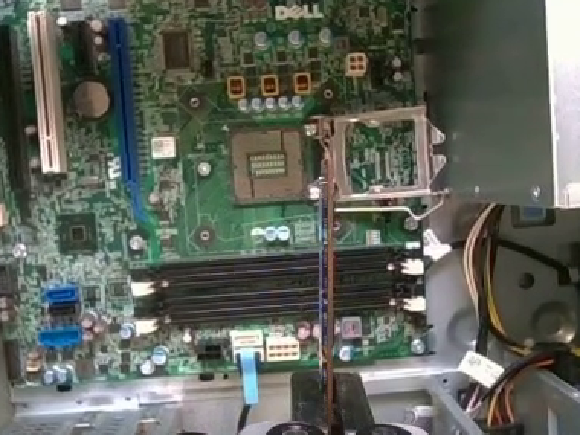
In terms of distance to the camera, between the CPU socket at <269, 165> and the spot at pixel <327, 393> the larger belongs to the CPU socket at <269, 165>.
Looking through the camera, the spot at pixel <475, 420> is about 33.5 centimetres away.
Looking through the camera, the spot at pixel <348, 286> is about 34.4 centimetres away.
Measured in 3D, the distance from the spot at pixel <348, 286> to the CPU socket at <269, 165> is 8.2 centimetres.
